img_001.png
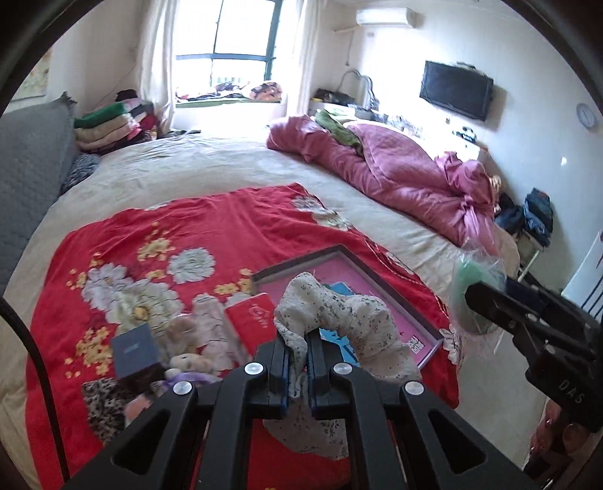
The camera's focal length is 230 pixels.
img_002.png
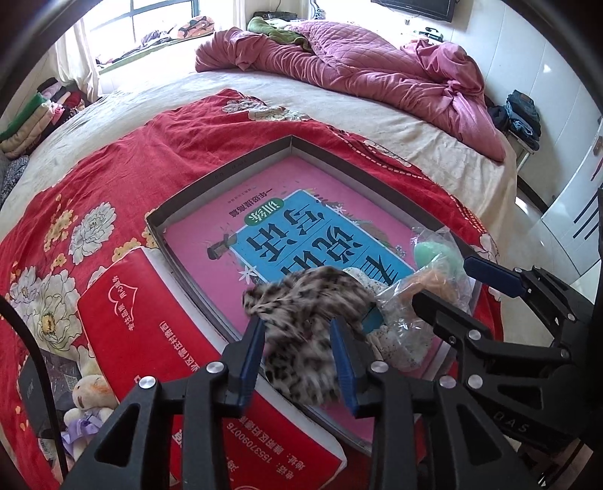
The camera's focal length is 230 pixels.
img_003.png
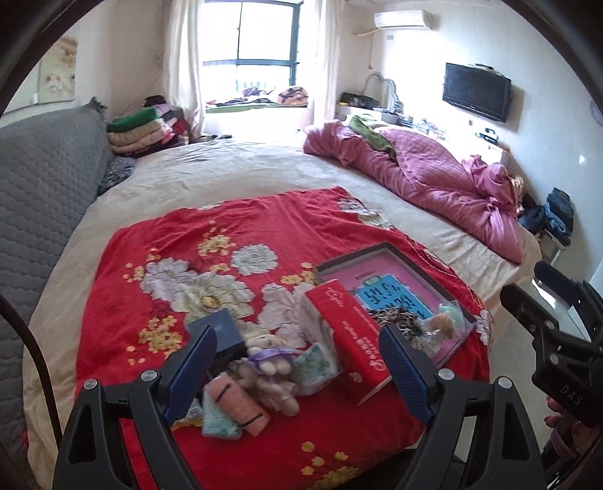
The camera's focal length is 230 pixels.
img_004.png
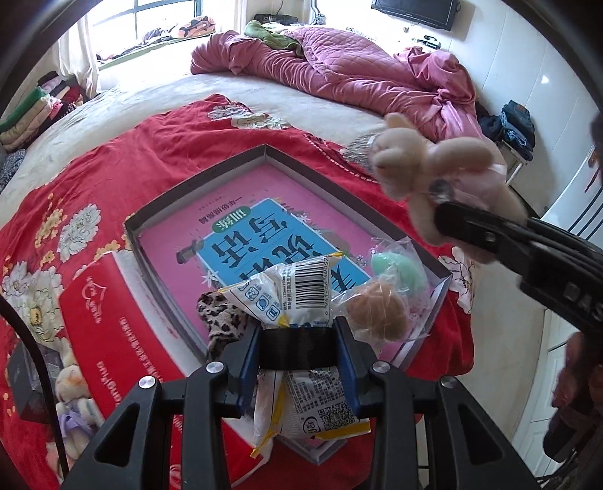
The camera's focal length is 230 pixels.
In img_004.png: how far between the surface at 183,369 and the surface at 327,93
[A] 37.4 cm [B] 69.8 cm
[B]
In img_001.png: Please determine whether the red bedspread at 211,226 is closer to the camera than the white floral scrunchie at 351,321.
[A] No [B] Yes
[A]
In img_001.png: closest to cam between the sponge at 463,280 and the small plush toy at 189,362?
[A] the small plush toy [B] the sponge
[B]
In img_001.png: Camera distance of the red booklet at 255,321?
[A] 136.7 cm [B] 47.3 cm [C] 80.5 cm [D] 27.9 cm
[D]
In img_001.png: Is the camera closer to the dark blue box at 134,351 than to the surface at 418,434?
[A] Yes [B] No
[B]
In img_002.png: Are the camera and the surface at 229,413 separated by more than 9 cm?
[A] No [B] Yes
[A]
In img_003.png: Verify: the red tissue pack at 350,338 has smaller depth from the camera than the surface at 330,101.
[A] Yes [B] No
[A]
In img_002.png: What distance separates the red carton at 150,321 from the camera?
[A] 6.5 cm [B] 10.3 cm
[B]
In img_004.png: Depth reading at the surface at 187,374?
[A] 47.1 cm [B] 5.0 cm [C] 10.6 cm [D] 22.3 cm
[C]
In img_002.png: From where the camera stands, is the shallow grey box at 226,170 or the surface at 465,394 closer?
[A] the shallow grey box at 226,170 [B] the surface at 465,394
[B]
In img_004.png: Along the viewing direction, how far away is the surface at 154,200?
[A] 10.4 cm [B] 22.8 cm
[B]
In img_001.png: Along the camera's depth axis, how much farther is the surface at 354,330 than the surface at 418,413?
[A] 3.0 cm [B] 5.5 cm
[B]
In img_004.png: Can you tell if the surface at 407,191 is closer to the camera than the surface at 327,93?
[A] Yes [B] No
[A]
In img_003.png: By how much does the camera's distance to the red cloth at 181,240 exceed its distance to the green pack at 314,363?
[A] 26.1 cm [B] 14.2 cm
[A]
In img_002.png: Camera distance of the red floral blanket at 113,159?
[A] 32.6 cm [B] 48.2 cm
[A]
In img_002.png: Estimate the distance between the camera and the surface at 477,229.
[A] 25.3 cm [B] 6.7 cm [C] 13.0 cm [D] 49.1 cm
[A]
